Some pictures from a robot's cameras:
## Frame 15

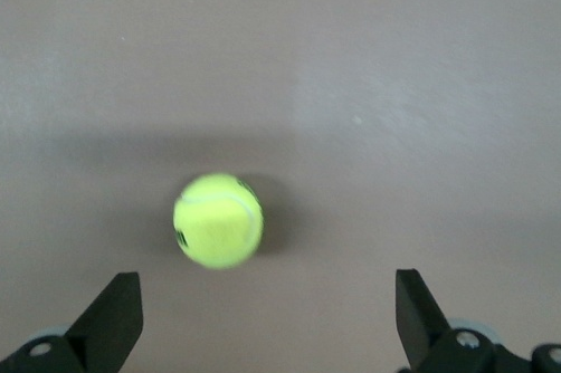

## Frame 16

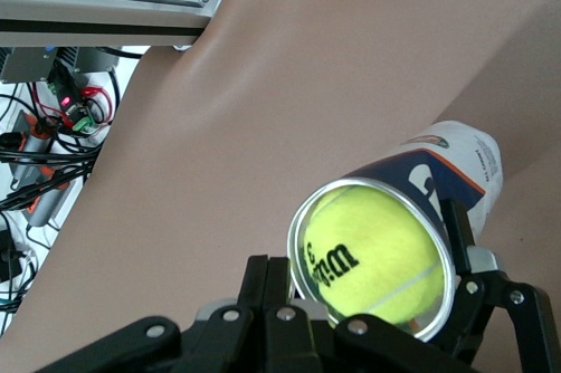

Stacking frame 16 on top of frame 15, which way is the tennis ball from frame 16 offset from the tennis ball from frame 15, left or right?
right

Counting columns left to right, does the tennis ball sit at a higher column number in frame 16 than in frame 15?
yes

